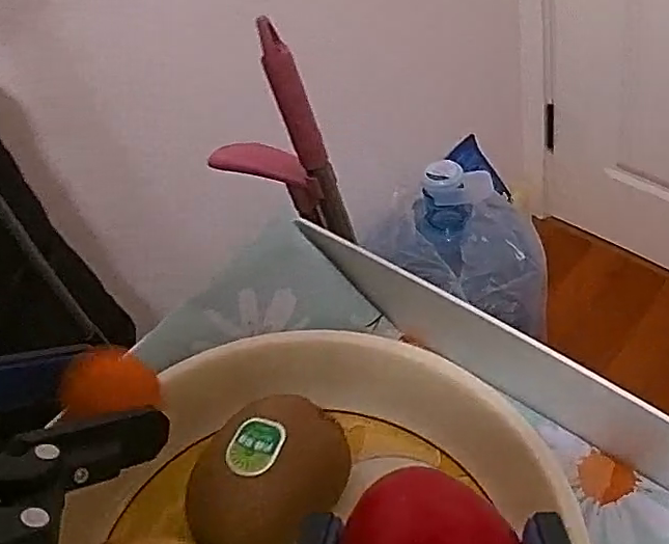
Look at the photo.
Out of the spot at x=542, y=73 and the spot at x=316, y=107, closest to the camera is the spot at x=316, y=107.
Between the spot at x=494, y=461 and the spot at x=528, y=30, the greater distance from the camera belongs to the spot at x=528, y=30.
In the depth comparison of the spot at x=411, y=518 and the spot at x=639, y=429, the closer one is the spot at x=411, y=518.
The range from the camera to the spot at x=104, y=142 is 0.686 m.
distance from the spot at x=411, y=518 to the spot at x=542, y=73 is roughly 1.204 m
